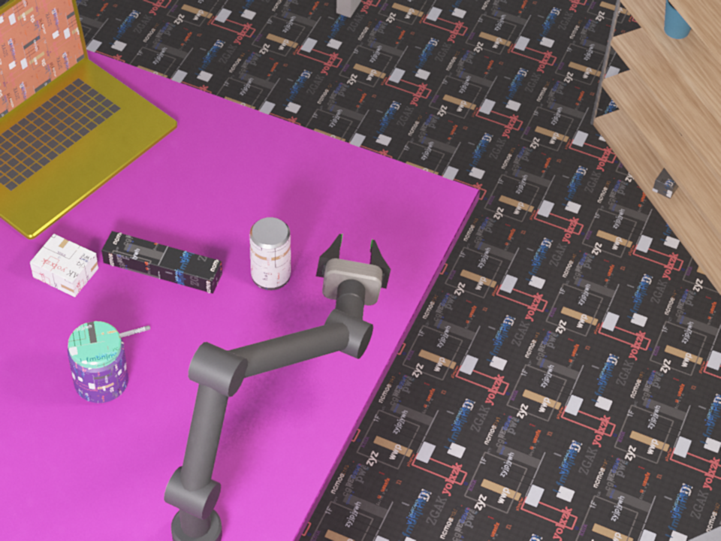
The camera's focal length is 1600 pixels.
How far is the jar from me, looking through this camera? Tell me briefly.
Looking through the camera, the jar is about 246 cm away.
How wide is the jar, for grasping purposes? Tell me briefly.
In reality, the jar is 8 cm wide.
would the box at (x=64, y=265) be more than 4 cm across
True or false?
True
How long is the jar physically? Tell me briefly.
The object referred to as the jar is roughly 13 cm long.
How wide is the can where the fingers would close on it? Tell me briefly.
The can is approximately 6 cm in width.
